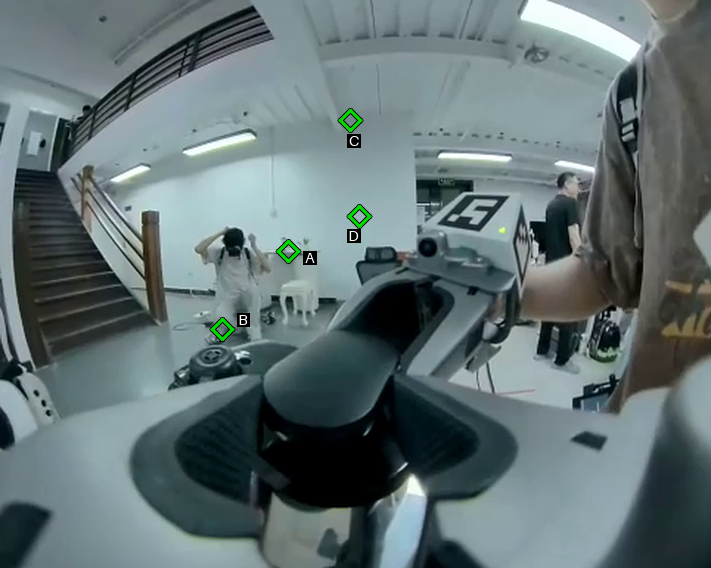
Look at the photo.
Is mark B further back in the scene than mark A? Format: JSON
{"answer": false}
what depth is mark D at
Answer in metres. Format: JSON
{"answer_m": 2.82}
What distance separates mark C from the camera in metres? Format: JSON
{"answer_m": 2.57}
